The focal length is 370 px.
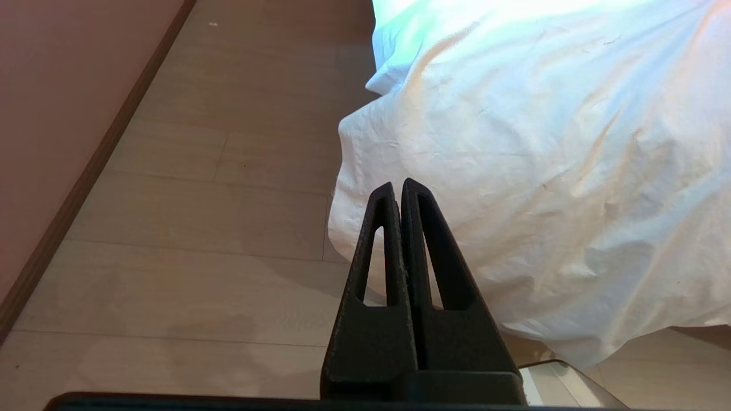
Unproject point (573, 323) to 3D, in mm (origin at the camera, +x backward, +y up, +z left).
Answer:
(-519, -162, -289)

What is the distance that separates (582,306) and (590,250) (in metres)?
0.086

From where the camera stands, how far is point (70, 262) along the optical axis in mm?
773

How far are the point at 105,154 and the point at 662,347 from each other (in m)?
1.494

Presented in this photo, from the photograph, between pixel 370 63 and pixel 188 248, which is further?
pixel 370 63

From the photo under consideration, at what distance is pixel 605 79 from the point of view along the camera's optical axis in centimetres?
42.8

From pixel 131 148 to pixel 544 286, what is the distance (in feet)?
3.375

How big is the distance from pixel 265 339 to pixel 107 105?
744mm

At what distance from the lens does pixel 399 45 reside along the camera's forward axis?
0.474m

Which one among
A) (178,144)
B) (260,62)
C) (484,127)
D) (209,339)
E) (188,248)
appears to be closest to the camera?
(484,127)

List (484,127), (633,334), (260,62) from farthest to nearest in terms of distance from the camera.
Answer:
1. (260,62)
2. (633,334)
3. (484,127)

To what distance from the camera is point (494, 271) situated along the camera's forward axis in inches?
20.02

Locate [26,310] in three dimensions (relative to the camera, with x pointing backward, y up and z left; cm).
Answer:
(-70.5, -19.8, 66.3)

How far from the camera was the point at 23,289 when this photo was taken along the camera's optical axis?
2.304 ft

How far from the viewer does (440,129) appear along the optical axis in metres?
0.435

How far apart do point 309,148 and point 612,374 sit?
96.6cm

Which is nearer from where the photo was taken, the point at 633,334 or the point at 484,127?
the point at 484,127

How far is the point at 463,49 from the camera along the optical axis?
17.16 inches

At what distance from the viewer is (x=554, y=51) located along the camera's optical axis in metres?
0.438

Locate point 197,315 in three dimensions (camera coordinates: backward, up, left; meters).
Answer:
(-0.766, -0.223, 0.357)

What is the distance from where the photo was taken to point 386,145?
453 mm

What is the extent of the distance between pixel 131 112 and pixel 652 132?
3.898 feet

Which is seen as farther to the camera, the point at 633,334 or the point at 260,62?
the point at 260,62
